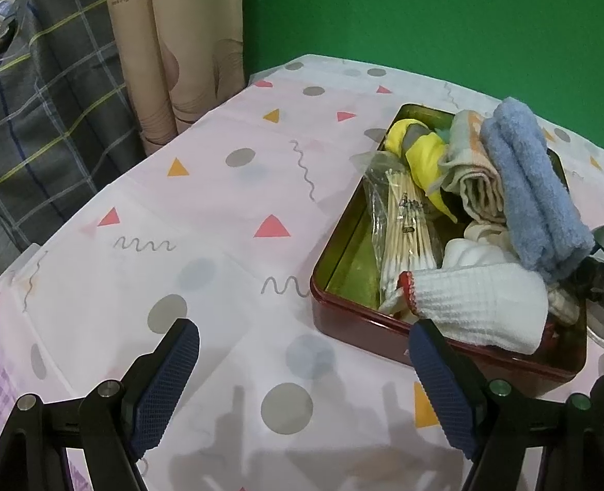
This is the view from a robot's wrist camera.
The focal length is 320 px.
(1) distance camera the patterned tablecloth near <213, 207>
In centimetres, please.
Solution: 27.3
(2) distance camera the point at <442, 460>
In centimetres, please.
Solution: 13.9
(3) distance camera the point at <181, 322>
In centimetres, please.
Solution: 10.5
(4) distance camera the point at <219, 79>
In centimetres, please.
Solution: 52.0
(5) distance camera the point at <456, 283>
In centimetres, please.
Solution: 14.0
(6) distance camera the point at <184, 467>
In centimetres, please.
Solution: 14.5
